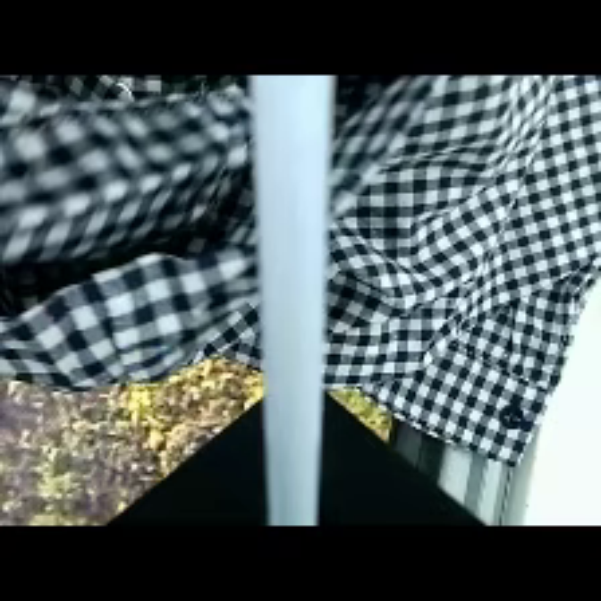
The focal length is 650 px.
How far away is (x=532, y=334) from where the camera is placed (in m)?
0.30

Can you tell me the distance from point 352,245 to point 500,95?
0.229 feet

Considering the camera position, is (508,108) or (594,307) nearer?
(508,108)

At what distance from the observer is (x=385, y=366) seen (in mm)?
262

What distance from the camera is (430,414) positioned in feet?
0.95

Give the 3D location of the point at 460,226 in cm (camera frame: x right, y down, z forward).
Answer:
(7.1, -3.3, 25.3)

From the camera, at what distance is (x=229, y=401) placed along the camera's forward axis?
0.898 ft

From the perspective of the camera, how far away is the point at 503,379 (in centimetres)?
29.5

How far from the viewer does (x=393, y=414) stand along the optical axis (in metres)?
0.29

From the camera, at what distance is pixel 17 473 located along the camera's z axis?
0.25 metres

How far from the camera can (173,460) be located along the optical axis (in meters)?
0.27

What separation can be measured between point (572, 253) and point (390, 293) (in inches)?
4.57

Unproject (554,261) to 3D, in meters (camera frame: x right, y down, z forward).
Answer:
(0.126, -0.023, 0.295)

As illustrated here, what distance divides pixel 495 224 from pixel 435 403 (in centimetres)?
8.5

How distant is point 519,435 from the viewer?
0.964ft

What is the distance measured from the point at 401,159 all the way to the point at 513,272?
0.10 metres

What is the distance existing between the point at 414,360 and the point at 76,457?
14.1 cm

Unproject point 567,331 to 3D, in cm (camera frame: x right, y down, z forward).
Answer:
(13.2, 0.9, 29.6)

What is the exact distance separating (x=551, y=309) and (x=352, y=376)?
10.5cm

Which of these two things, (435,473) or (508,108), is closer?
(508,108)
